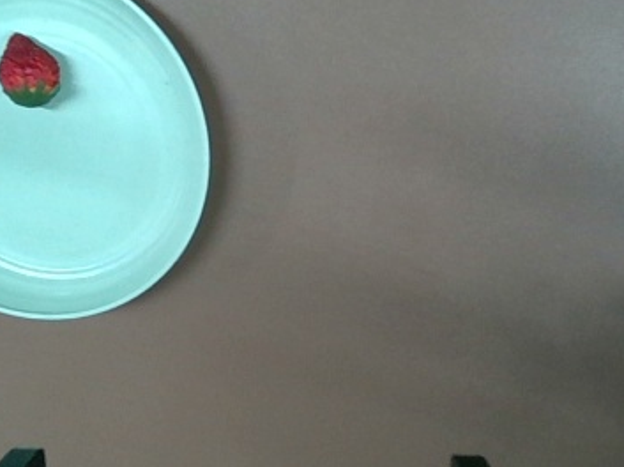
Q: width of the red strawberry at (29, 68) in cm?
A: 3.1 centimeters
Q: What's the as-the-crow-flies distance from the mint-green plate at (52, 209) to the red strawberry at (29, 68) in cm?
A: 8.7 centimeters
